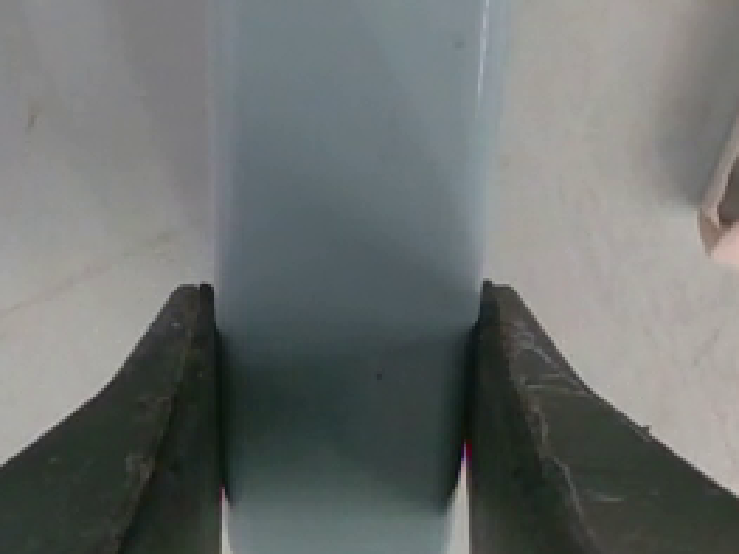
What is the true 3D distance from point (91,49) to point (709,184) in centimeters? Approximately 10.5 centimetres.
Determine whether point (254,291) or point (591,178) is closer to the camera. Point (254,291).
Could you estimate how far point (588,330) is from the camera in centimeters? Approximately 20.8 centimetres.
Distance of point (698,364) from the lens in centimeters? Approximately 21.0 centimetres.
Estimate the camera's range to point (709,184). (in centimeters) Approximately 20.1 centimetres.
